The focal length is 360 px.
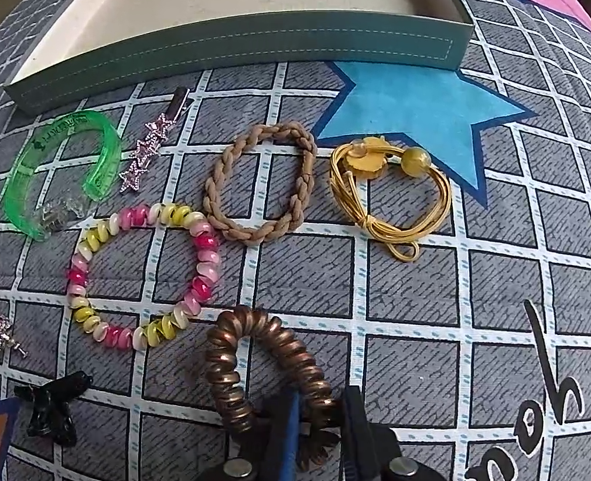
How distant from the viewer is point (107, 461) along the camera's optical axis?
11.3 cm

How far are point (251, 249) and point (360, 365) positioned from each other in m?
0.063

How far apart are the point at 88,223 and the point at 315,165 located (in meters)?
0.112

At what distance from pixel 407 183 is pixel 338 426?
105 mm

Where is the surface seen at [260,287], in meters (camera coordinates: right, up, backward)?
(-0.014, -0.018, -0.138)

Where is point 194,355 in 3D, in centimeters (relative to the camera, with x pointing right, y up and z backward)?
(-3.9, -4.3, -12.9)

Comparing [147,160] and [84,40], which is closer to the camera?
[147,160]

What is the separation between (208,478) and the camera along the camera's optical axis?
66 mm

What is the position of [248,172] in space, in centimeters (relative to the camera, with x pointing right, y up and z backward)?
(-2.1, 3.1, -16.0)

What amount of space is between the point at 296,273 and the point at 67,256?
0.369ft

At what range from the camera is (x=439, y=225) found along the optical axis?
0.145 m

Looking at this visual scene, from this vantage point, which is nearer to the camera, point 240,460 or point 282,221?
point 240,460

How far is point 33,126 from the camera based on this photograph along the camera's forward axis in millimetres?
195

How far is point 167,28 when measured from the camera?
16.0cm

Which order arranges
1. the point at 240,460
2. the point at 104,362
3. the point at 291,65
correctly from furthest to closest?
the point at 291,65 > the point at 104,362 > the point at 240,460

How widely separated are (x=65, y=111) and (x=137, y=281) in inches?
5.78

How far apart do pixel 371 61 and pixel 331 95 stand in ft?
0.130

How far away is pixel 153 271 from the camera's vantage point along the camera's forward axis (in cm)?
14.3

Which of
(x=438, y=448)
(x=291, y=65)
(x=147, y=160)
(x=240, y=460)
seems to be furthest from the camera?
(x=291, y=65)

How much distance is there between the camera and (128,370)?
0.421ft

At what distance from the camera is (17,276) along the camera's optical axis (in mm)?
150

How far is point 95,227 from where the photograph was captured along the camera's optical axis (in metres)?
0.155

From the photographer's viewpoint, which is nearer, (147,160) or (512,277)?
(512,277)
